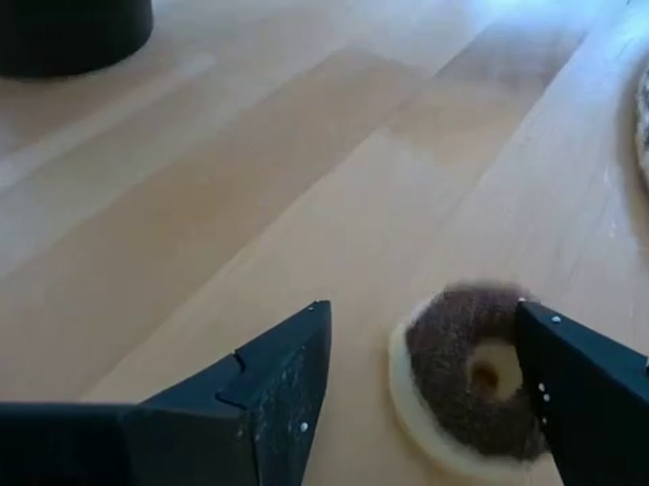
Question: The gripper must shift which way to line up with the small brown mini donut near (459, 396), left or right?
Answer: right

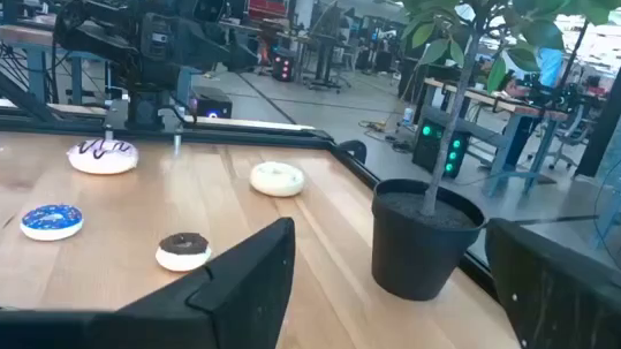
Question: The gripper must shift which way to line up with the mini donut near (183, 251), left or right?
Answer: left

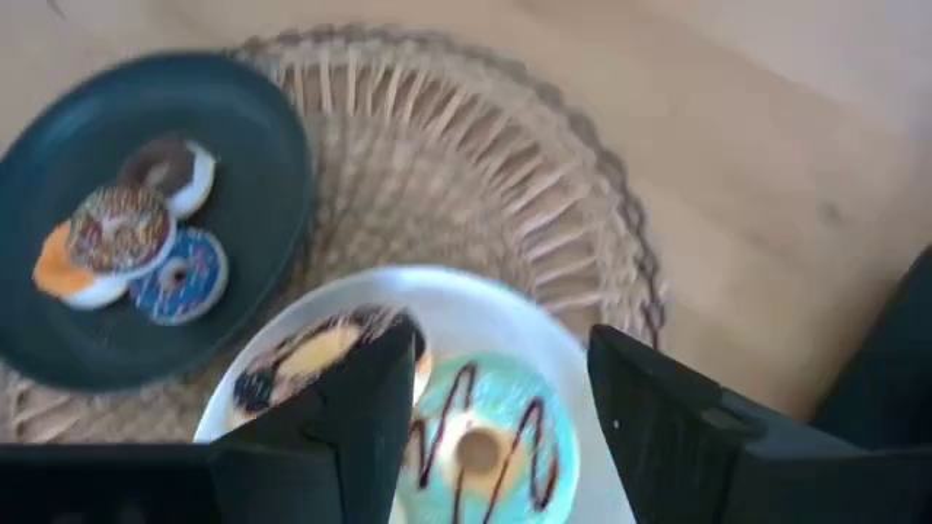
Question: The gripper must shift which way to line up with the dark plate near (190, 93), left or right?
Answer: left

